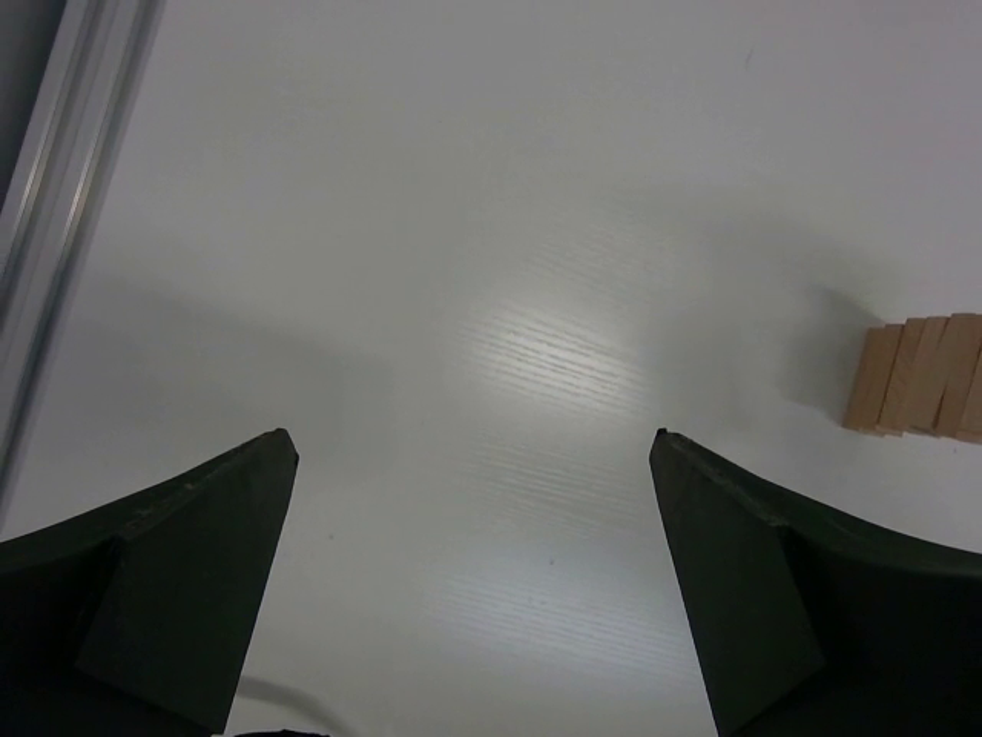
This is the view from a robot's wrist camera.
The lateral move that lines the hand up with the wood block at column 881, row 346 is 27.6 centimetres right.
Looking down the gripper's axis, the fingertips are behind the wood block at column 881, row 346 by 19.5 centimetres.
